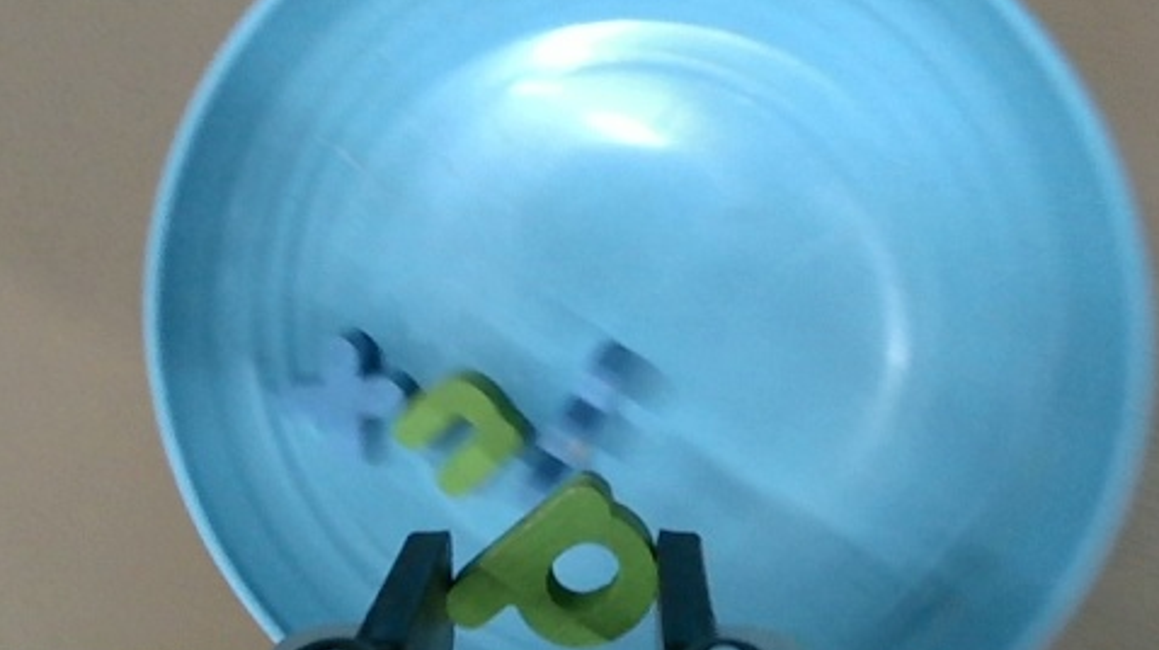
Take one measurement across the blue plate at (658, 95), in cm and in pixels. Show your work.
Real size ≈ 19.3 cm
Edges: (159, 206), (1149, 297)
Size in pixels = sqrt((1149 - 159)^2 + (297 - 206)^2) = 994 px
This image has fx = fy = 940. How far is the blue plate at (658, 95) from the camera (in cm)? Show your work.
Distance from the camera = focal length * real size / size in pixels = 940 * 19.3 / 994 = 18.3 cm
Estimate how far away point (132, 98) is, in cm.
21.7
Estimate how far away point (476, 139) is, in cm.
20.1
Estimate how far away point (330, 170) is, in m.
0.20
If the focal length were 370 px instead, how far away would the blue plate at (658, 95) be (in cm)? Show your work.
Distance from the camera = focal length * real size / size in pixels = 370 * 19.3 / 994 = 7.2 cm
